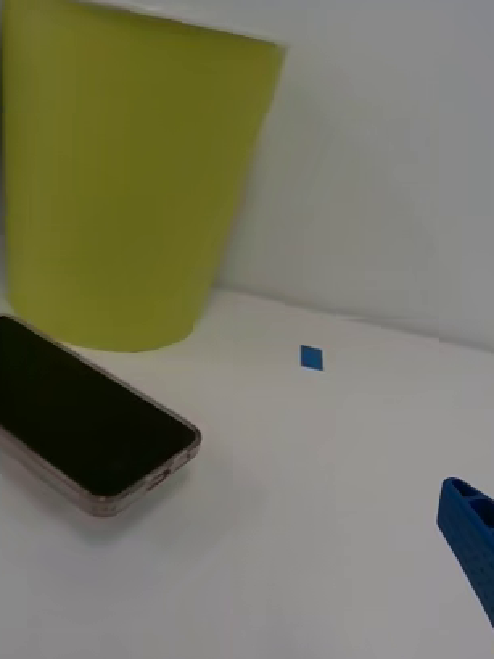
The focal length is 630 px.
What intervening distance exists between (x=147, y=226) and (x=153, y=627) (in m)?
0.247

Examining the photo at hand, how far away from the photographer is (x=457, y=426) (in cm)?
49.0

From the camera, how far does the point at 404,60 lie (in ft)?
1.695

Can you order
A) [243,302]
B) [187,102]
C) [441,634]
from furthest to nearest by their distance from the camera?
[243,302] > [187,102] > [441,634]

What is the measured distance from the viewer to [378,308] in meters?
0.626

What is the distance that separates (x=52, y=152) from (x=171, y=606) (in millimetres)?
273

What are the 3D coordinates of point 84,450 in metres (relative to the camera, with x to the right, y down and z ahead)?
(-0.077, 0.057, 0.296)

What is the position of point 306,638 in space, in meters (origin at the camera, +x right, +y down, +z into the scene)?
(0.026, 0.137, 0.282)

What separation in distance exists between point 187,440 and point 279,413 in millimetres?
132

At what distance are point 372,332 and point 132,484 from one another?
37.4 centimetres

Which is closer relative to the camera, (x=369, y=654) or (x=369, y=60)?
(x=369, y=654)

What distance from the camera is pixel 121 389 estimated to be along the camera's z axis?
348mm

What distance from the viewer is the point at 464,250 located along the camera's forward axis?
596 mm

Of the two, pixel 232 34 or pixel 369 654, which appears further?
pixel 232 34

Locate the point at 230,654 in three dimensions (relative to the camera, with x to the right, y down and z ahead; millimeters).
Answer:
(-7, 136, 265)

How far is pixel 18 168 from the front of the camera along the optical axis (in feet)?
1.343

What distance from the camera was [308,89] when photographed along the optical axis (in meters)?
0.529

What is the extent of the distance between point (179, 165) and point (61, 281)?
0.377 ft

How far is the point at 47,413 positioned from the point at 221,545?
0.110 metres

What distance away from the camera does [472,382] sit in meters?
0.564

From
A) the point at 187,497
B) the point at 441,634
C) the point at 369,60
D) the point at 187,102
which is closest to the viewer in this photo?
the point at 441,634

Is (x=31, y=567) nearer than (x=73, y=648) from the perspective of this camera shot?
No

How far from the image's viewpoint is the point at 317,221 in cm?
58.5
